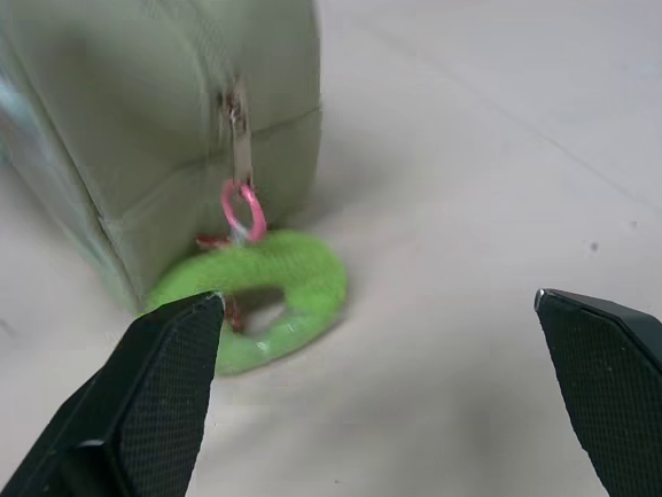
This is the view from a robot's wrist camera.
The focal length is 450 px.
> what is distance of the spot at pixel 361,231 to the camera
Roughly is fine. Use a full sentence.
In this image, the depth of the spot at pixel 361,231 is roughly 23 cm.
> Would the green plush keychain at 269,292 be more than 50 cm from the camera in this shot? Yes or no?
no
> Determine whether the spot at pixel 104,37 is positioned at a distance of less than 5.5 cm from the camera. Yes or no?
no
